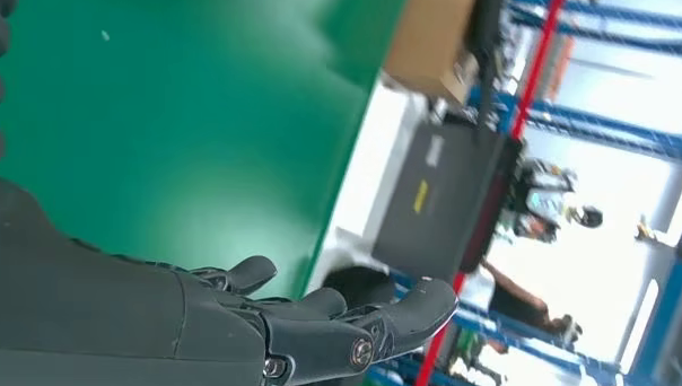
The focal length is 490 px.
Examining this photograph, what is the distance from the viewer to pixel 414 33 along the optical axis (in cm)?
82.2

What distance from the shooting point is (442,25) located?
80.2 centimetres

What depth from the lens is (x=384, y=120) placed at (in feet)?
2.832

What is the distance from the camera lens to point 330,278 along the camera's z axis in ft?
3.165

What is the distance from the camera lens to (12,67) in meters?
0.308

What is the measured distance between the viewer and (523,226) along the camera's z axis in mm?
3839
